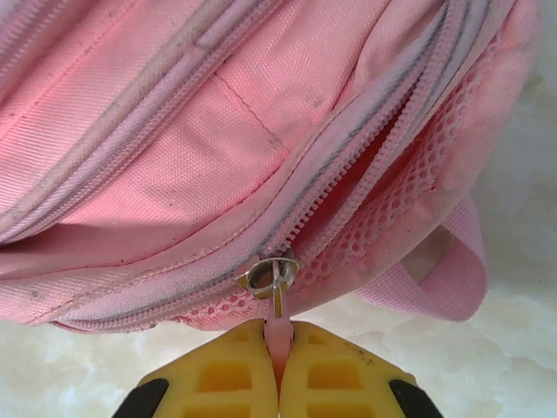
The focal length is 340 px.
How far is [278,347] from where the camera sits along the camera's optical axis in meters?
0.08

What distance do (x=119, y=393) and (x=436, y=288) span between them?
17.1cm

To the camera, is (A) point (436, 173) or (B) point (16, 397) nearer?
(A) point (436, 173)

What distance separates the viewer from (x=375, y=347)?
0.15 metres

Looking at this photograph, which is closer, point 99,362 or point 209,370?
point 209,370

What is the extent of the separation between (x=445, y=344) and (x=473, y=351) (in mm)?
12

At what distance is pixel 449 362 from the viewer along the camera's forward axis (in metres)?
0.15

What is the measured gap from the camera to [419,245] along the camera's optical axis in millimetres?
151

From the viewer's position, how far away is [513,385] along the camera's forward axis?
141 mm

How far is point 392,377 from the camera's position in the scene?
63 mm

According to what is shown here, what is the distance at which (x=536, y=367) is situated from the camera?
139mm

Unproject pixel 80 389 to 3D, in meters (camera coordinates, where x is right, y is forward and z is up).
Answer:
(-0.110, 0.189, -0.098)

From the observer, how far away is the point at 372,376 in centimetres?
6.4

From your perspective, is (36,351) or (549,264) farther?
(36,351)

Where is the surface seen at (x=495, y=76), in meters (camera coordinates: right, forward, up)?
(0.076, 0.119, 0.048)

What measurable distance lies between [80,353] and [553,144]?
25.4cm

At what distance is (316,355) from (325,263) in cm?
5.3

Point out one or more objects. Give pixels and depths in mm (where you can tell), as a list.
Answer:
- zipper track (382,130)
- metal zipper slider (265,278): 104 mm
